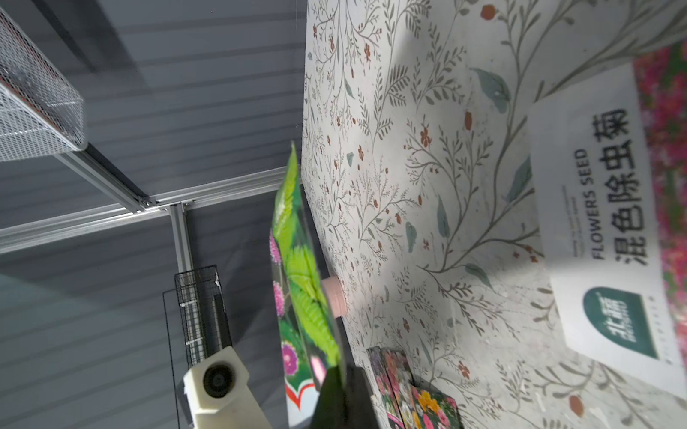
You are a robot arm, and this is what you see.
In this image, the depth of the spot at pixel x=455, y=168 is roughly 8 in.
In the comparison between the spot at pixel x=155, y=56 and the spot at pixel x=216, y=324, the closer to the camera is the spot at pixel x=155, y=56.
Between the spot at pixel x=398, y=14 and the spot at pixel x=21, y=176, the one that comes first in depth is the spot at pixel x=398, y=14.
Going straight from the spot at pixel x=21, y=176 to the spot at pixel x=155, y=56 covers 15 in.
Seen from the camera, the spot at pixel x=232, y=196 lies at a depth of 33 in.
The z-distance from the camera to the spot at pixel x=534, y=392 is 7 in.
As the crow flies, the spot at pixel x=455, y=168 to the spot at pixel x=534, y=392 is 5 in.
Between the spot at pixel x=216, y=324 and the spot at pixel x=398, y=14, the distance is 28 in.
